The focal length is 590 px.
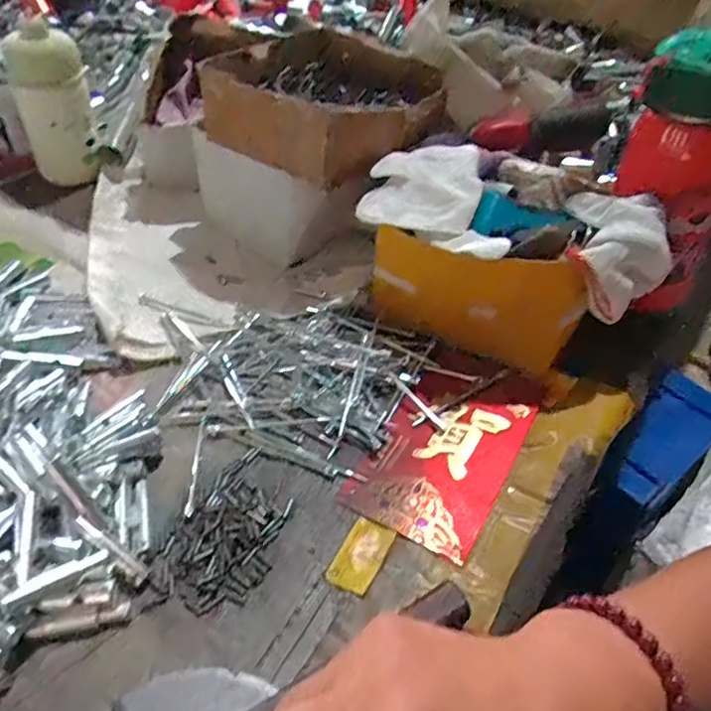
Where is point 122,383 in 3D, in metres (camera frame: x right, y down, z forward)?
(-0.173, 0.021, 0.434)

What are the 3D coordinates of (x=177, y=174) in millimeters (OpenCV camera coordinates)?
(-175, -178, 575)

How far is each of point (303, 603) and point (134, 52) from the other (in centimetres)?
67.3

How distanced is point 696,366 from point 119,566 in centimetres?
134.3

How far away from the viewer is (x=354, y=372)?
42.8cm

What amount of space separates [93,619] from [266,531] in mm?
98

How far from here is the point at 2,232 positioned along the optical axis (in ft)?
1.803

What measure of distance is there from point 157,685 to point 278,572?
80mm

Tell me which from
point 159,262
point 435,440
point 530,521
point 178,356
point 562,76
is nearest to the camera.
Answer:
point 530,521

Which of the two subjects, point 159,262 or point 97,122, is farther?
point 97,122

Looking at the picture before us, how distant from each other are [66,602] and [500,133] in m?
0.583

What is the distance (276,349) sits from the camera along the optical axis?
0.443 meters

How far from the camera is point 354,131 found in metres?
0.424

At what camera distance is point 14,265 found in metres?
0.509

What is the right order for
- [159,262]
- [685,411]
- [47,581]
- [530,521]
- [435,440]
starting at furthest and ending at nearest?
[685,411] → [159,262] → [435,440] → [530,521] → [47,581]

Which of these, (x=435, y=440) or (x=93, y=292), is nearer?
(x=435, y=440)

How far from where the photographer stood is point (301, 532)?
347mm

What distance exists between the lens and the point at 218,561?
0.330m

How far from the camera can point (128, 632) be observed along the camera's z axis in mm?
304

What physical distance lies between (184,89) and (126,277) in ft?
0.796

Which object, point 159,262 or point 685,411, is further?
point 685,411

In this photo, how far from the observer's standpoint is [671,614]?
1.012 feet

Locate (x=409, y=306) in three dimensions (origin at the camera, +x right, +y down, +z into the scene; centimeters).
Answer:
(4.3, -3.9, 47.0)
